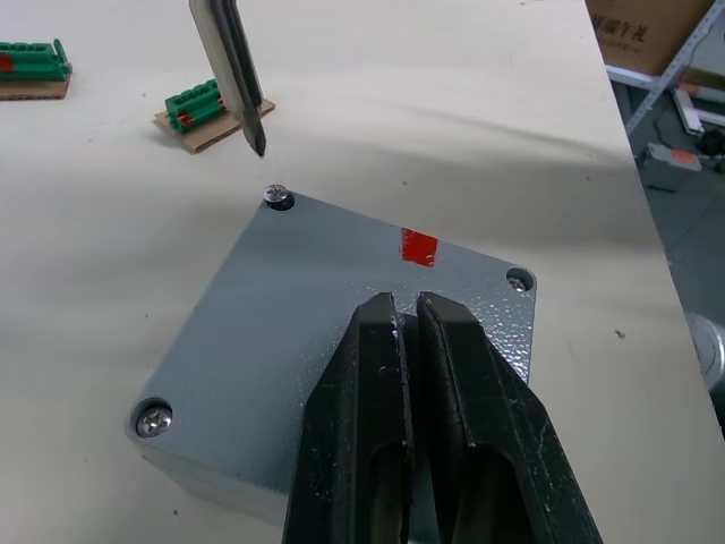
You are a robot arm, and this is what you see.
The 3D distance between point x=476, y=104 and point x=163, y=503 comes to 9 inches.
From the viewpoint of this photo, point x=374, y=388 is 3 inches away.
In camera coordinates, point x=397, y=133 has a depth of 9 inches.
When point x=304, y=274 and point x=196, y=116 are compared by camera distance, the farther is point x=196, y=116.
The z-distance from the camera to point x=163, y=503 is 5 inches.
